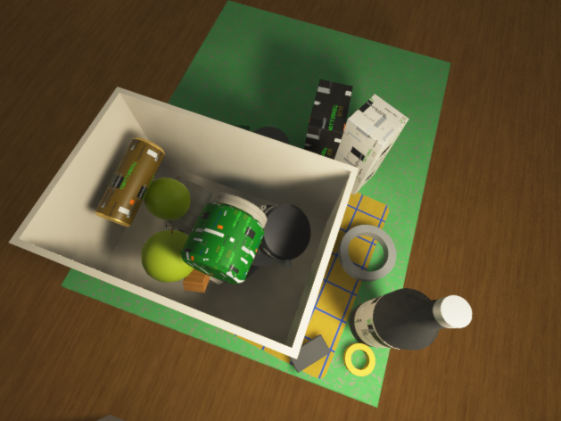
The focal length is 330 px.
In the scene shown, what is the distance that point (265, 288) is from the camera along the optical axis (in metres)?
0.618

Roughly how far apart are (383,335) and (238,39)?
0.754 m

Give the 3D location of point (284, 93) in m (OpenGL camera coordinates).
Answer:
(0.009, 0.274, -0.783)

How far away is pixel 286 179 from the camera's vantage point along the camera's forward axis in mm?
561

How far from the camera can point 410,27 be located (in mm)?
1703

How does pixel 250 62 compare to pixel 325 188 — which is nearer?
pixel 325 188

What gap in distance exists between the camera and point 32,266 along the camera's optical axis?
122.3 centimetres

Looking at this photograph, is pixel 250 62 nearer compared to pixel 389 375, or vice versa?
pixel 250 62

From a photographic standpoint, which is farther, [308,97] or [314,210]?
[308,97]

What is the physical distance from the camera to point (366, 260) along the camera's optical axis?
2.114ft

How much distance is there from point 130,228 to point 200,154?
208 millimetres

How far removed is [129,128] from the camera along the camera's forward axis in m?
0.556

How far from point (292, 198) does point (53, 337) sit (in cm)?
104.8

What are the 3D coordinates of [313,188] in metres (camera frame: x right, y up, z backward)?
(0.055, 0.036, -0.555)

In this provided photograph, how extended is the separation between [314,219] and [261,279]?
0.515 feet

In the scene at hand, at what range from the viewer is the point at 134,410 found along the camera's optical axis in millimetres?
1069

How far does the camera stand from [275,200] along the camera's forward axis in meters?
0.662
